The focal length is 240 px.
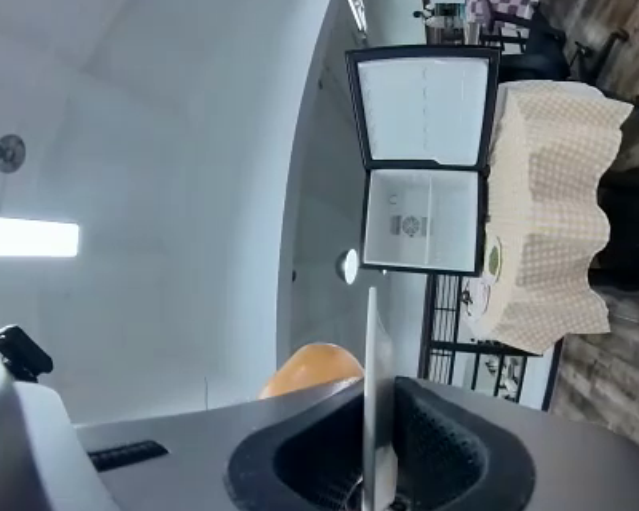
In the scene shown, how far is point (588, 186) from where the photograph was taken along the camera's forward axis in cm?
33.0

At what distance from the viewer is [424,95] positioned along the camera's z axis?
2.071 feet

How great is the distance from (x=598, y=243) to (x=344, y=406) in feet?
2.04

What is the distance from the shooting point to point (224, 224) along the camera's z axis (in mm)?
2382

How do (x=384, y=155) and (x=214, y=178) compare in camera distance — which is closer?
(x=384, y=155)

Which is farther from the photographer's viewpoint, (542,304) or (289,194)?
(289,194)

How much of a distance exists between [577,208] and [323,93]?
455.6cm

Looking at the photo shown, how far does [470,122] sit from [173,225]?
2.96 meters

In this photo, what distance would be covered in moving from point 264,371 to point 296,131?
7.057ft

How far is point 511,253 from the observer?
484 millimetres

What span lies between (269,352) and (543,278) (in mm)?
2087

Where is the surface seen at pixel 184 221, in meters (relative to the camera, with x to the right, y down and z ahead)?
(-1.486, -0.371, 2.619)

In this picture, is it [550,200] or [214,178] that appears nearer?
[550,200]

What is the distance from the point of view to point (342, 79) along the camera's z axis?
4.13 metres

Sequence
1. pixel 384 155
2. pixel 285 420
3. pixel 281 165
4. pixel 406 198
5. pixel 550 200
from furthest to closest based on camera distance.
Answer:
1. pixel 281 165
2. pixel 406 198
3. pixel 384 155
4. pixel 550 200
5. pixel 285 420

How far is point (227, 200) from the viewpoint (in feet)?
7.83

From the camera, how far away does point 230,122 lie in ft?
8.12

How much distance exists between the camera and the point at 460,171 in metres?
0.78

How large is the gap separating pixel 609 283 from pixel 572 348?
2.225 feet

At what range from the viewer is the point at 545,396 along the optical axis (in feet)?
3.30

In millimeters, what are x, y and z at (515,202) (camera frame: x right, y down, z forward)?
(485, -145, 473)

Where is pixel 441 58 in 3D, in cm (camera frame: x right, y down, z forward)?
(31.2, -57.9, 52.2)

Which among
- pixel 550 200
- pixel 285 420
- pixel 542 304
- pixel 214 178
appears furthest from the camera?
pixel 214 178
